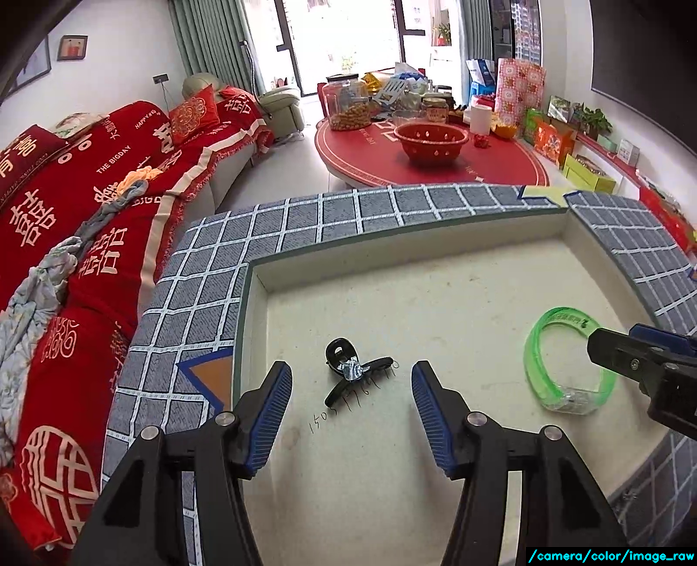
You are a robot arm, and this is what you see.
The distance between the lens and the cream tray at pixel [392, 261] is 20 centimeters.
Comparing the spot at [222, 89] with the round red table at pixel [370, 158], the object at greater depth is the spot at [222, 89].
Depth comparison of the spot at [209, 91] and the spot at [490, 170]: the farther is the spot at [209, 91].
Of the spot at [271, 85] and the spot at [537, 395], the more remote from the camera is the spot at [271, 85].
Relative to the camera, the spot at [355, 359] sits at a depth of 14 centimeters.
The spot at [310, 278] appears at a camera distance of 20 centimeters.
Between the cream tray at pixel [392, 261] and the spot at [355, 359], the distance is 9 centimeters.
